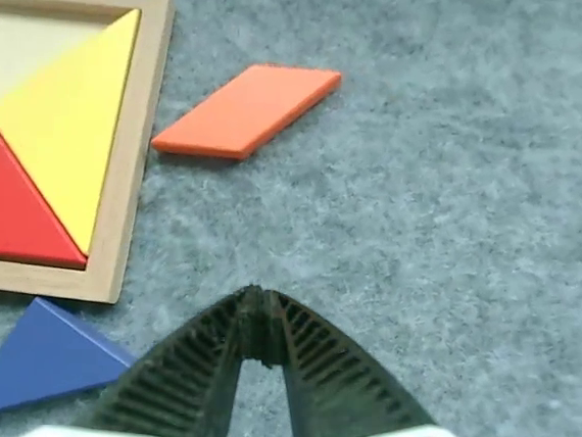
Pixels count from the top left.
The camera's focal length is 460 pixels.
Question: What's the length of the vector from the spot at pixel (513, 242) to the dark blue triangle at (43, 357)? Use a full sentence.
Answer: Going straight from the spot at pixel (513, 242) to the dark blue triangle at (43, 357) covers 16.6 cm.

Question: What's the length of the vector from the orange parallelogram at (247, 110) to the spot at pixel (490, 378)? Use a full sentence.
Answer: Going straight from the orange parallelogram at (247, 110) to the spot at pixel (490, 378) covers 12.6 cm.

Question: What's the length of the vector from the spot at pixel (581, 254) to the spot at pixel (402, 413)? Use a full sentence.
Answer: Going straight from the spot at pixel (581, 254) to the spot at pixel (402, 413) covers 11.8 cm.

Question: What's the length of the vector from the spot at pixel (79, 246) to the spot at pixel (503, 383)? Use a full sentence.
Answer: Going straight from the spot at pixel (79, 246) to the spot at pixel (503, 383) covers 15.2 cm.

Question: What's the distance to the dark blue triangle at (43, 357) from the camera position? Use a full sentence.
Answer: Along the camera's viewing axis, the dark blue triangle at (43, 357) is 15.4 cm out.

